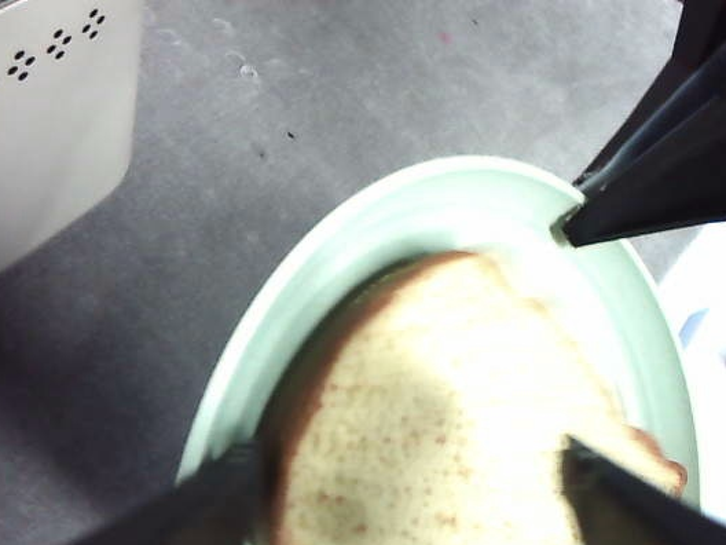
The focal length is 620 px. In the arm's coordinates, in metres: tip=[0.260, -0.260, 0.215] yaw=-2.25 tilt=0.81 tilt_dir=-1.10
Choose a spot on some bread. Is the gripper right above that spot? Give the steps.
Bread: at (444, 454)
Where the gripper would land: (404, 460)
Gap right in the picture: about 0.010 m
Gap up in the picture: about 0.002 m
Picture right, in the arm's axes = (cos(yaw), sin(yaw)) = (cos(-2.25), sin(-2.25)) = (-0.628, -0.778)
Picture up, in the arm's axes = (-sin(yaw), cos(yaw)) = (0.778, -0.628)
Move = gap right * picture right + gap up * picture up = 0.010 * (-0.628, -0.778) + 0.002 * (0.778, -0.628) = (-0.005, -0.009) m
Goal = tip + move = (0.260, -0.260) + (-0.005, -0.009) = (0.255, -0.269) m
Length of the move = sqrt((-0.005)^2 + (-0.009)^2) = 0.010 m
Lined up (within 0.02 m)? 0.010 < 0.02, so yes
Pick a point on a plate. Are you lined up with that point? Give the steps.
Plate: at (376, 219)
Where the gripper would land: (404, 460)
Gap right in the picture: about -0.011 m
Gap up in the picture: about 0.052 m
Picture right, in the arm's axes = (cos(yaw), sin(yaw)) = (cos(-2.25), sin(-2.25)) = (-0.628, -0.778)
Picture up, in the arm's axes = (-sin(yaw), cos(yaw)) = (0.778, -0.628)
Move = gap right * picture right + gap up * picture up = -0.011 * (-0.628, -0.778) + 0.052 * (0.778, -0.628) = (0.047, -0.024) m
Goal = tip + move = (0.260, -0.260) + (0.047, -0.024) = (0.307, -0.284) m
Length of the move = sqrt(0.047^2 + (-0.024)^2) = 0.053 m
Lined up (within 0.02 m)? 0.053 >= 0.02, so no
